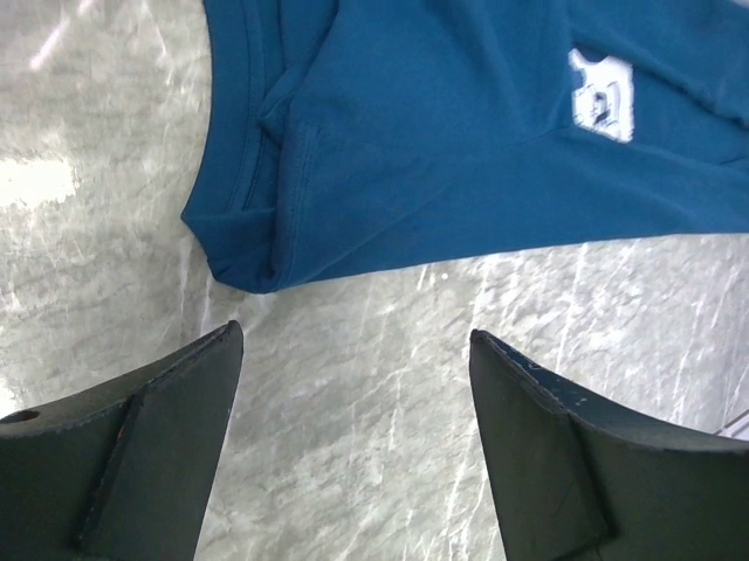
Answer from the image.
The lateral correction needed for the blue cloth at (389, 133) is to the right.
The along-axis distance from the fingertips to the blue cloth at (389, 133) works out to 5 in.
